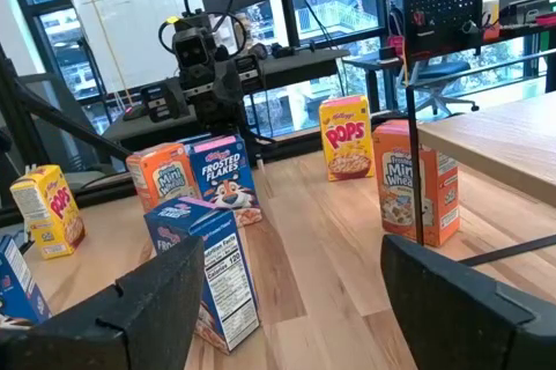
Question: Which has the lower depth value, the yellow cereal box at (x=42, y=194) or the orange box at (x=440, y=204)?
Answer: The orange box.

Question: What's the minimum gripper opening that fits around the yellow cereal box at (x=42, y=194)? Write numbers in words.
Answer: Seventy-six millimetres.

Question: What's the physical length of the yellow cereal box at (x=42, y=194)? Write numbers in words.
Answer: One hundred thirty-one millimetres.

